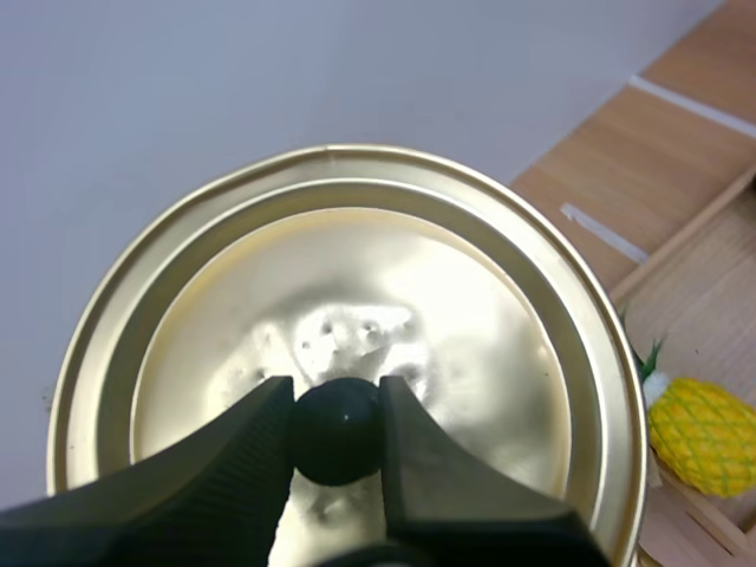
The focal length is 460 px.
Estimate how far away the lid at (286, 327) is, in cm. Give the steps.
Physical size: about 17.4 cm
Endpoints: (90, 302), (634, 372)
Size in the image = sqrt((634 - 90)^2 + (372 - 302)^2) = 548 px
Distance from the camera = focal length * physical size / size in the image = 460 * 17.4 / 548 = 14.6 cm
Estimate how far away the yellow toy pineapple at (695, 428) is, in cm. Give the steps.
Physical size: about 5.5 cm
Endpoints: (669, 465), (723, 389)
Size in the image = sqrt((723 - 669)^2 + (465 - 389)^2) = 93 px
Distance from the camera = focal length * physical size / size in the image = 460 * 5.5 / 93 = 27.2 cm
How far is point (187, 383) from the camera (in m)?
0.16
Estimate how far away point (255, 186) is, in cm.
16.0
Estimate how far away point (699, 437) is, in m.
0.26
